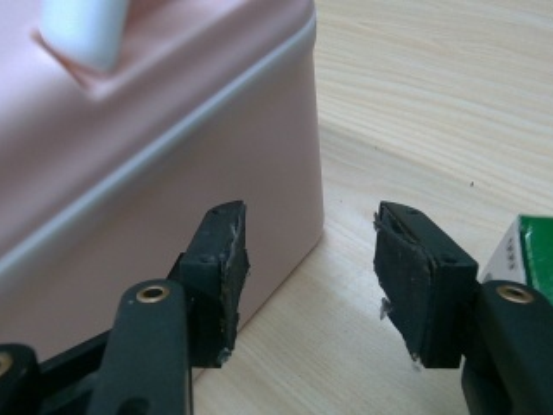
What's the distance to the pink wall at 173,156 from the camera position? Use centimetres.
~10.5 centimeters
Please tell me the depth of the spot at 540,68 as seen from the camera. Use centimetres.
~28.0 centimeters
Can you tell how far the spot at 28,189 is from the camera? Use centimetres.
~8.2 centimeters
What's the length of the vector from the pink wall at 173,156 to the spot at 28,189? Use centimetres.
~3.6 centimeters
From this vantage point, how far off is the spot at 33,317? Use centimetres.
~9.9 centimeters
